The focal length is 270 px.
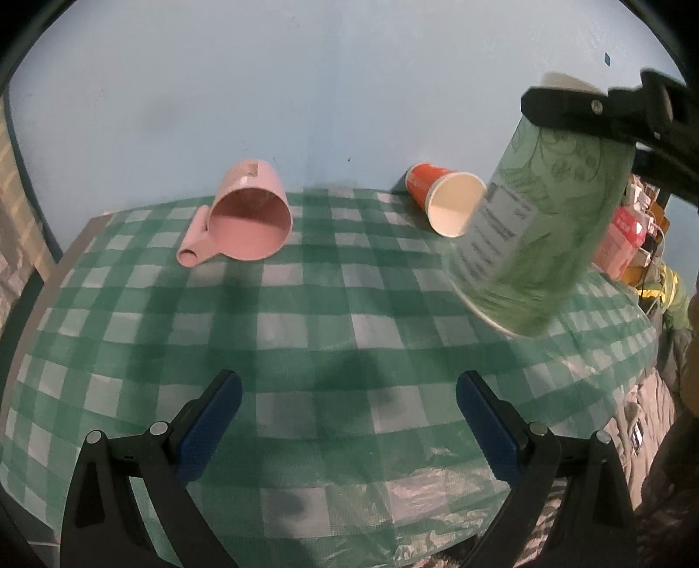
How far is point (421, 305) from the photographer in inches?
8.87

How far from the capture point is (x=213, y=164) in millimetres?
292

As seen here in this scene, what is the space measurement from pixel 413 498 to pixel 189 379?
15.7 cm

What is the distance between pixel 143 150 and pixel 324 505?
41.8cm

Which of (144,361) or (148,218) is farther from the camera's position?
(148,218)

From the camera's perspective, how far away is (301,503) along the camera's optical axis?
11.0cm

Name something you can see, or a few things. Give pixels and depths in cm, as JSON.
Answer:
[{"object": "pink mug", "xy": [249, 214], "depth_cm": 27.0}, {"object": "orange paper cup", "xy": [446, 197], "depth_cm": 34.2}]

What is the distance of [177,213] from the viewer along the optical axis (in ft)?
0.915

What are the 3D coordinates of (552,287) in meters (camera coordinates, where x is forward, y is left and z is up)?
(0.100, -0.097, 0.003)

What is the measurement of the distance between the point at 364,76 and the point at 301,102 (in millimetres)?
86

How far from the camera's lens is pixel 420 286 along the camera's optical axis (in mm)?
242

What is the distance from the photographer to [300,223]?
29.0 cm

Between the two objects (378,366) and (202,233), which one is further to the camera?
(202,233)

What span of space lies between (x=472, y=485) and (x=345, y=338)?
13.5 centimetres

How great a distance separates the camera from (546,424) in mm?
153

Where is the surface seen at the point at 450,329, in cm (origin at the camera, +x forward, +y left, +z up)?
(21.1, -8.5, -2.9)

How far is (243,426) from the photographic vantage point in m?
0.135

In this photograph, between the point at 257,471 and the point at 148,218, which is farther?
the point at 148,218
